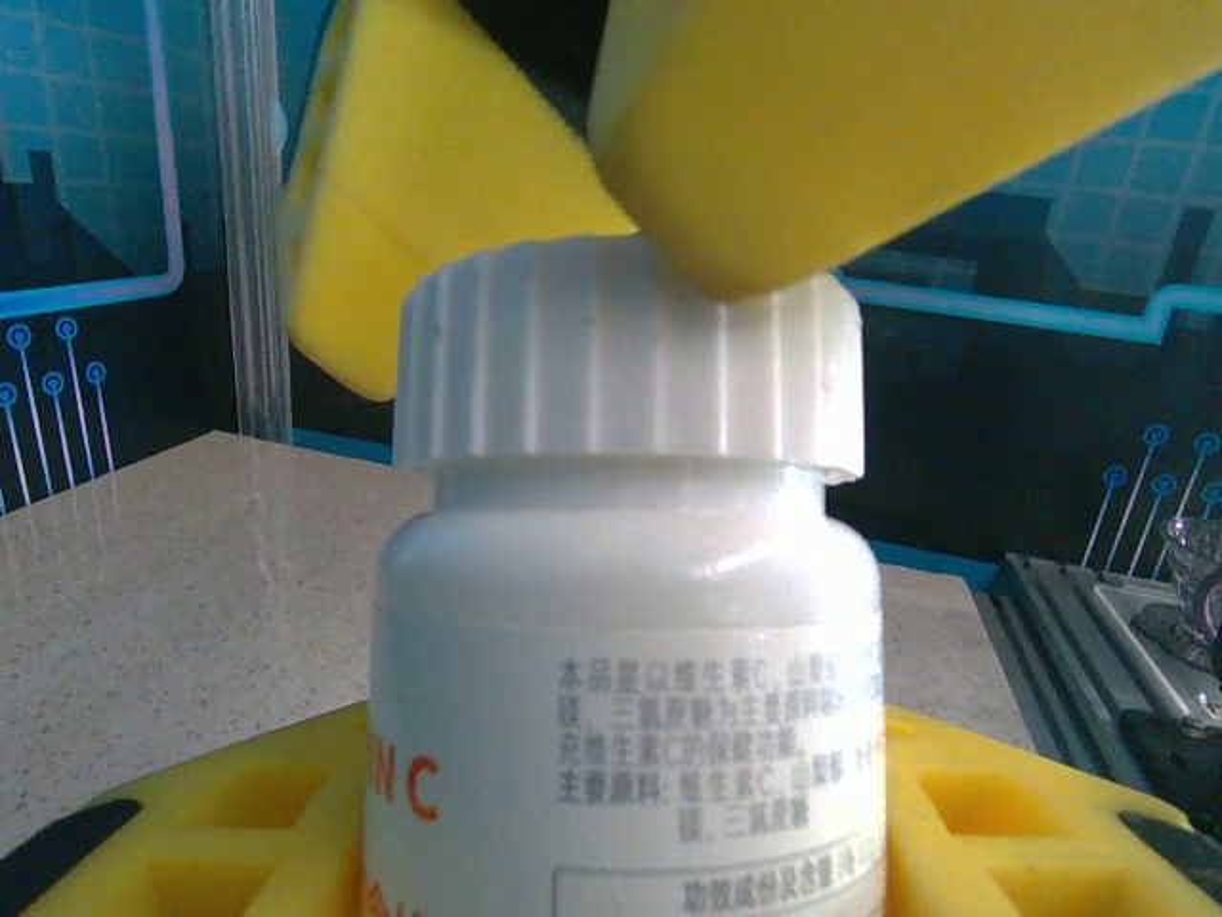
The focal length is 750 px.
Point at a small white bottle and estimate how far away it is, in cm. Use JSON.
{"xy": [625, 692], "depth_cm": 4.5}
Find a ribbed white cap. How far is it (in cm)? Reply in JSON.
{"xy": [569, 344], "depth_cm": 4.9}
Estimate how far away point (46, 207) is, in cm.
53.2
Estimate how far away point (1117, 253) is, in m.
0.56
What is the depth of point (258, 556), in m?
0.52
